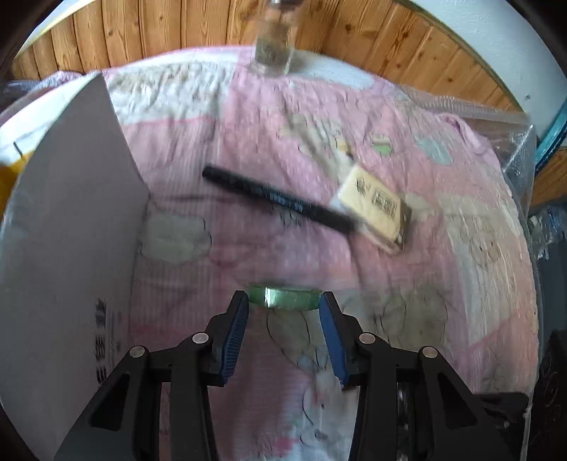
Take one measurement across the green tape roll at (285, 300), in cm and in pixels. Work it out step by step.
Real size ≈ 1.5 cm
Edges: (283, 310), (285, 287)
Size in pixels = √((285 - 283)² + (310 - 287)²) = 23 px
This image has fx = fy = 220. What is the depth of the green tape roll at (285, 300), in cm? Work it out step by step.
Distance = focal length × real size / size in pixels = 220 × 1.5 / 23 = 14.3 cm
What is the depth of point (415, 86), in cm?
33.7
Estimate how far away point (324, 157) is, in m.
0.216
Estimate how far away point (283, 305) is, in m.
0.139
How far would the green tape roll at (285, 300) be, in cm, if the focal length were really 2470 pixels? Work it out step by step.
Distance = focal length × real size / size in pixels = 2470 × 1.5 / 23 = 161.1 cm
